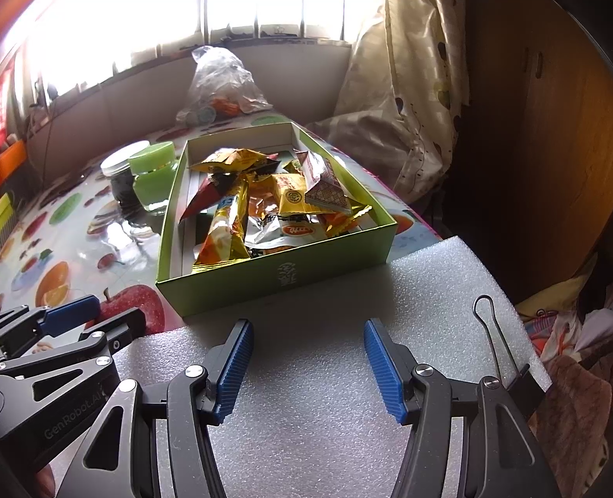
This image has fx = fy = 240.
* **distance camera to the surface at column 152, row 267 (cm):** 17
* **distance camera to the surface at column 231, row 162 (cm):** 17
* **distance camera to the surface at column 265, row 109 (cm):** 52
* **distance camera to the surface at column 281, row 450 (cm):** 8
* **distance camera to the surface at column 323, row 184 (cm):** 16
